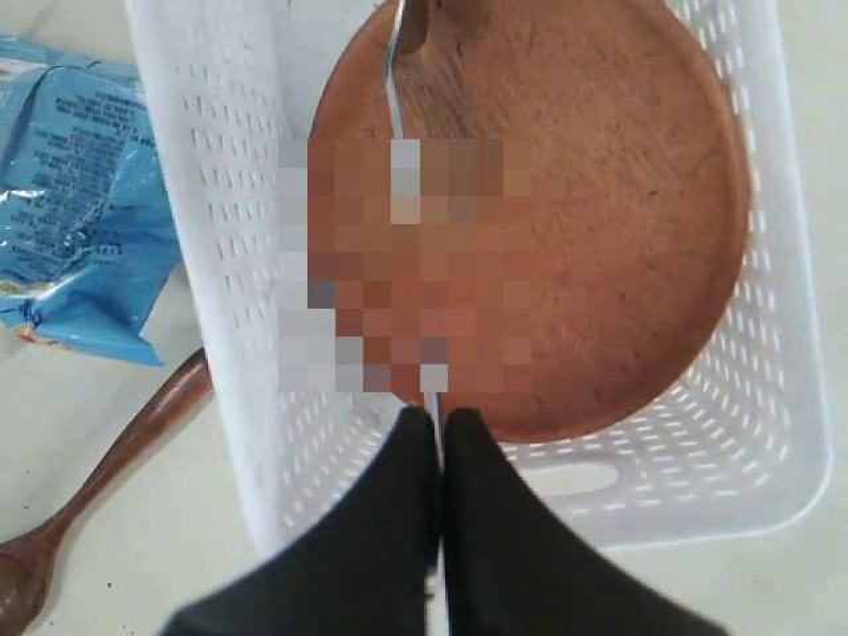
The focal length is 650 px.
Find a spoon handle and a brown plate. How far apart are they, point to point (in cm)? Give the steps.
Spoon handle: pixel (121, 449), depth ≈ 27.0 cm
Brown plate: pixel (596, 199), depth ≈ 19.6 cm
Gap across the image ≈ 19.9 cm
Depth gap = 27.0 - 19.6 = 7.4 cm
Straight-line distance = sqrt(gap across the image^2 + depth gap^2) = sqrt(19.9^2 + 7.4^2) = 21.2 cm
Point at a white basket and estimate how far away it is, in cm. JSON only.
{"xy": [213, 199], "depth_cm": 18.2}
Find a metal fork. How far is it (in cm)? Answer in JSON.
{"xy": [395, 117], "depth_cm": 22.4}
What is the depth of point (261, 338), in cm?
19.5
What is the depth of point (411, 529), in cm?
7.6
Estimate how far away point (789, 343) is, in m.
0.161
